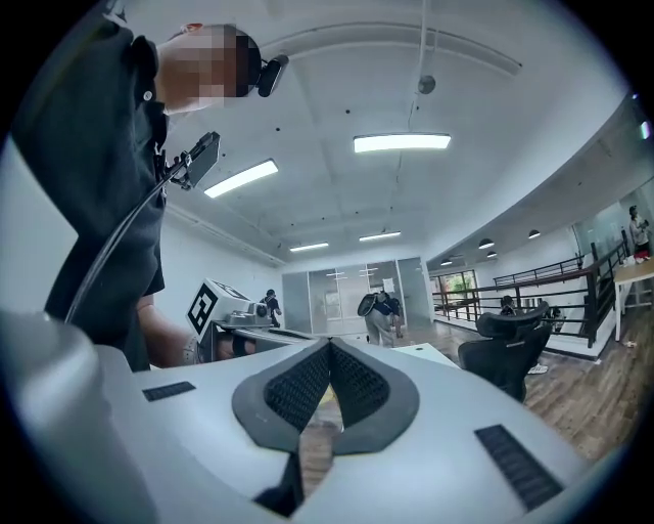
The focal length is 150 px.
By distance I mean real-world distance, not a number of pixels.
A straight line from the spot at 345,188 to the spot at 359,184 would be 0.3m long.
From where the picture was taken, the spot at 345,188 is about 3.0m away.
In camera coordinates, the spot at 364,164 has a depth of 2.4m.
